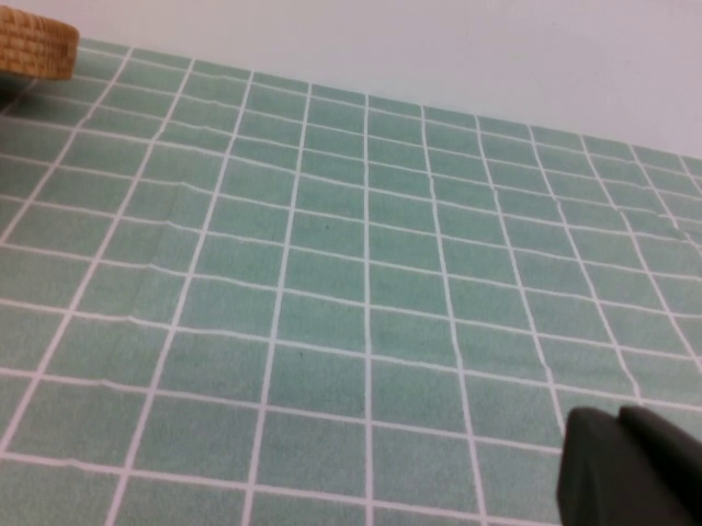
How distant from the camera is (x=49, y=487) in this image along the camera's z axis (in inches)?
8.84

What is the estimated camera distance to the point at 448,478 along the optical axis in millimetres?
271

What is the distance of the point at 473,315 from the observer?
358mm

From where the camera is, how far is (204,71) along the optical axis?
0.499 m

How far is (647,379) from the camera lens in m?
0.358

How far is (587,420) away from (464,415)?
197 mm

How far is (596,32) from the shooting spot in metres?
0.527

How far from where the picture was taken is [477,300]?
368 mm

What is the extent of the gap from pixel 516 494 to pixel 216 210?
21.1 centimetres

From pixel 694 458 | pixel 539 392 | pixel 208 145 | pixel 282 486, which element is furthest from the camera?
pixel 208 145

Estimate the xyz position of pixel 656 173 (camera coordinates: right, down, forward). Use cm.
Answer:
(27.4, -8.4, 58.0)

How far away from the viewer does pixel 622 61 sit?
543 mm

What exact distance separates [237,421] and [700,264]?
368 mm

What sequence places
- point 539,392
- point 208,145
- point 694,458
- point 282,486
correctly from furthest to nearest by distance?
1. point 208,145
2. point 539,392
3. point 282,486
4. point 694,458

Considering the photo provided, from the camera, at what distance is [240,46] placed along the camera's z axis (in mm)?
519

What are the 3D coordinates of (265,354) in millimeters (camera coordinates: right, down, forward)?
(-34, 38, 295)

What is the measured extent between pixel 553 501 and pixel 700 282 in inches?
9.86

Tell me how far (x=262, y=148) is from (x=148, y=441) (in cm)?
23.6

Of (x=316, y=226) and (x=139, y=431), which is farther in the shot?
(x=316, y=226)

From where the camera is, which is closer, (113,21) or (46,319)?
(46,319)

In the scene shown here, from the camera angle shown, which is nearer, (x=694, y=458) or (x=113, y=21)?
(x=694, y=458)

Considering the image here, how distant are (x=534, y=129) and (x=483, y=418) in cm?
35.0

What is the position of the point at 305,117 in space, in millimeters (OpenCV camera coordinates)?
(-27, -112, 483)
